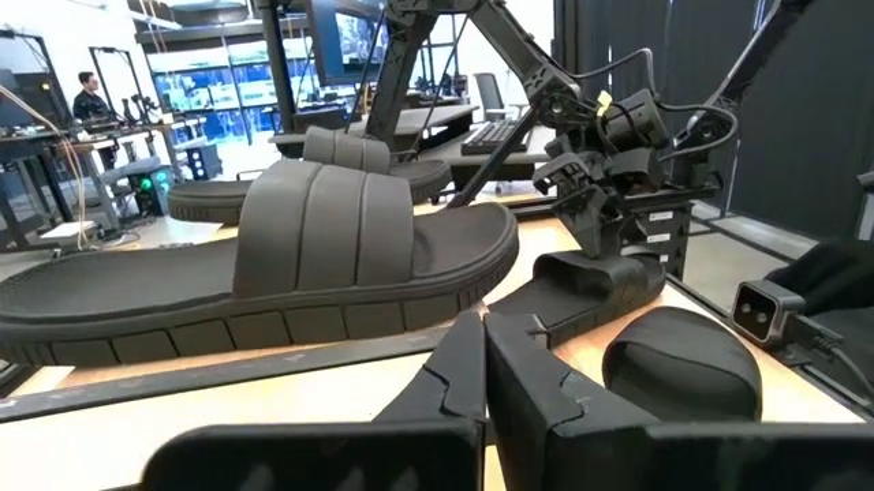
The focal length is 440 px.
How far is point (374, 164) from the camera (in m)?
0.445
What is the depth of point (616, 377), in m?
0.344
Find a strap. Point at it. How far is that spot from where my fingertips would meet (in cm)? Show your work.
Where the fingertips would meet: pixel (481, 327), depth ≈ 11.0 cm
Strap: pixel (325, 218), depth ≈ 20.7 cm
Ahead = object depth - fingertip depth = 20.7 - 11.0 = 9.7 cm
Right of the fingertips ≈ -6.4 cm
Down from the fingertips ≈ -3.4 cm
Distance = sqrt(ahead^2 + right^2 + down^2) = sqrt(9.7^2 + (-6.4)^2 + (-3.4)^2) = 12.1 cm
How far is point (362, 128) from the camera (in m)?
1.046
